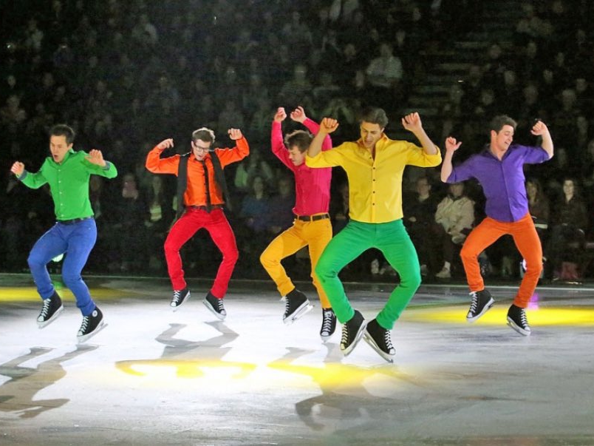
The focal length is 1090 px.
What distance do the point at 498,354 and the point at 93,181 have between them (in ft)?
31.9

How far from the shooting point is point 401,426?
233 inches

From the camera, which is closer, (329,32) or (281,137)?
(281,137)

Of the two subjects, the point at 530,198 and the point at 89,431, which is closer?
the point at 89,431

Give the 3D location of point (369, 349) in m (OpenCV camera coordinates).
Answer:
(0.59, 1.02, 8.79)

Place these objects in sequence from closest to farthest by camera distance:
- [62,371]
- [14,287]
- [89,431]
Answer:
1. [89,431]
2. [62,371]
3. [14,287]

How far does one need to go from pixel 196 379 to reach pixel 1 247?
1055 centimetres

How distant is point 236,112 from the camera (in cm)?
1750

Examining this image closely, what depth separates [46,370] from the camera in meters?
7.74

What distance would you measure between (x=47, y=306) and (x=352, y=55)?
9361 mm

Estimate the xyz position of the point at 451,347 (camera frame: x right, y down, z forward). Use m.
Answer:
(1.26, 1.01, 8.88)

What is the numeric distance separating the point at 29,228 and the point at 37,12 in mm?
5533

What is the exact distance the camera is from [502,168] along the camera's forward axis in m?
9.61

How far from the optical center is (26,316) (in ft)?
36.2

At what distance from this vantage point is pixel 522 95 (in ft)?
53.1

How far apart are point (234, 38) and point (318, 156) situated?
11.5m

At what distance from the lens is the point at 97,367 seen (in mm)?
7846

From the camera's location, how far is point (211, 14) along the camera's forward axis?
64.5 feet

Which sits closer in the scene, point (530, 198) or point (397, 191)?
point (397, 191)

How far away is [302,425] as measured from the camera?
593 centimetres

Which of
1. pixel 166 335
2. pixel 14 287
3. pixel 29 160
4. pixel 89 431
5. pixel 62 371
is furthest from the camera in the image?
pixel 29 160

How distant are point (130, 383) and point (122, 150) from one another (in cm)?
1099

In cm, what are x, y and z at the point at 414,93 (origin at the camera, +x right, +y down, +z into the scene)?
(197, -216, 1817)
